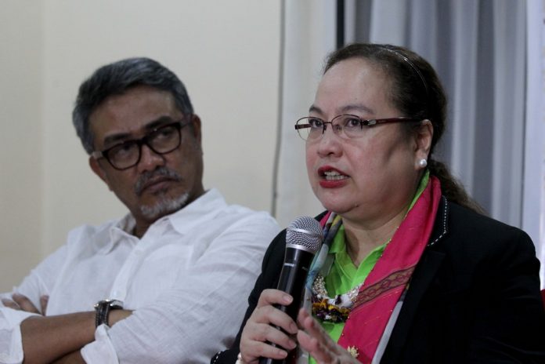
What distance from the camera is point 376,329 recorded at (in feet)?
10.8

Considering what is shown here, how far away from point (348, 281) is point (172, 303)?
941 millimetres

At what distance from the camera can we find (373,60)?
3723 mm

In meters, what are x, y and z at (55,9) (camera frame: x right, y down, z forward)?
(-1.20, -0.95, 7.99)

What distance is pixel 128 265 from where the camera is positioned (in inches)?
211

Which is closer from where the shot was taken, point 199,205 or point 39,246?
point 199,205

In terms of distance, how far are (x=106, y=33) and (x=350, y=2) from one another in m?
1.95

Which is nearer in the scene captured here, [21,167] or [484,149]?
[484,149]

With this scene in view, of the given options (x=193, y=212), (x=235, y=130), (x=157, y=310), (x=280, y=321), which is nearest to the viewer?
(x=280, y=321)

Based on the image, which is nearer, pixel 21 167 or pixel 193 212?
pixel 193 212

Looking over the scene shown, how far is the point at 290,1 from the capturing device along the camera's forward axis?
248 inches

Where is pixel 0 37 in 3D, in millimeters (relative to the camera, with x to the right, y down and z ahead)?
(-1430, -759, 7602)

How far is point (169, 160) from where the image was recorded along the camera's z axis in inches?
218

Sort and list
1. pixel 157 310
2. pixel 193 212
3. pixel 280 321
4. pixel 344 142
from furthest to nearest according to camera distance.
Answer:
pixel 193 212
pixel 157 310
pixel 344 142
pixel 280 321

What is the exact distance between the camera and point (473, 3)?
5.72 m

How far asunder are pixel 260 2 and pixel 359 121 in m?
3.14

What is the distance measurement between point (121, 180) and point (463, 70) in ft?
4.67

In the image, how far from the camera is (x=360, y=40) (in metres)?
6.20

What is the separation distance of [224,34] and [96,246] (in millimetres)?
1394

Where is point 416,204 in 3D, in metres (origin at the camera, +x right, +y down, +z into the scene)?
(0.36, 0.06, 3.67)

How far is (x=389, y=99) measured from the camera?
3.62m

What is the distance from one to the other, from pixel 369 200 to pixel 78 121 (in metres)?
2.59

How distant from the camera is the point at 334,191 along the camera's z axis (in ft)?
11.8
